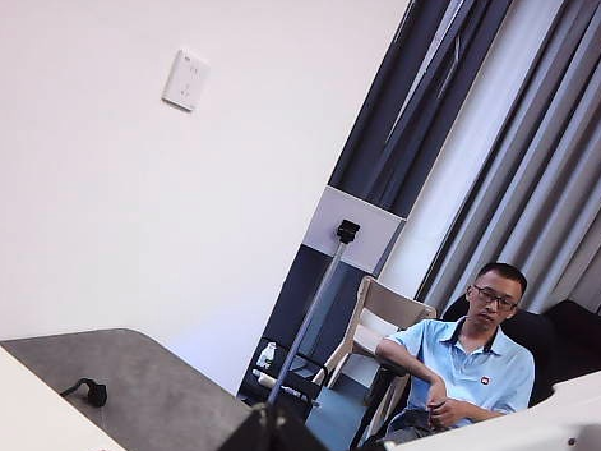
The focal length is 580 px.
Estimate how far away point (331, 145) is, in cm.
164.1
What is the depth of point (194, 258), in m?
1.346
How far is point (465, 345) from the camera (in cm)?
226.0
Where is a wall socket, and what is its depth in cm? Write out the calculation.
Position in the image: (189, 70)
Endpoints: (177, 105), (194, 57)
Size in pixels = sqrt((194 - 177)**2 + (105 - 57)**2) = 51 px
True size ~ 8.7 cm
Distance from the camera = focal length * true size / size in pixels = 580 * 8.7 / 51 = 98.9 cm
